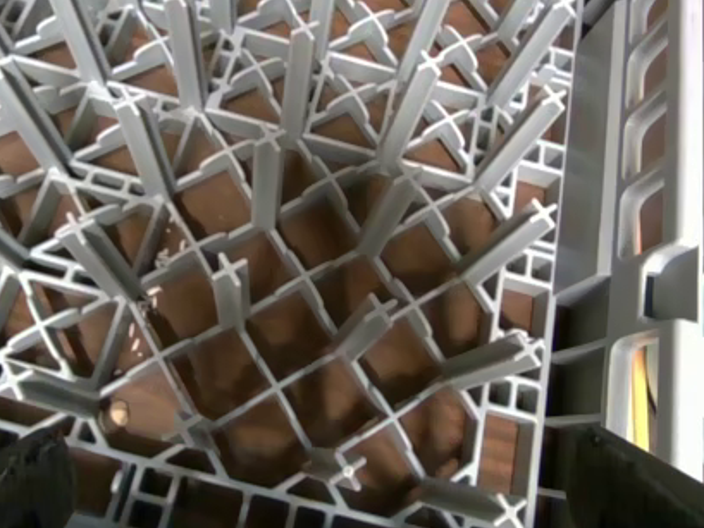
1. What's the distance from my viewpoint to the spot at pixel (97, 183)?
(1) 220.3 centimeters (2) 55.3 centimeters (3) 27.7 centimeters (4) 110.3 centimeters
3
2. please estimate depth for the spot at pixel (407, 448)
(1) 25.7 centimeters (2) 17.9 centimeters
1
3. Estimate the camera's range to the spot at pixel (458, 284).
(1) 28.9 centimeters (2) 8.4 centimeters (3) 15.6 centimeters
1
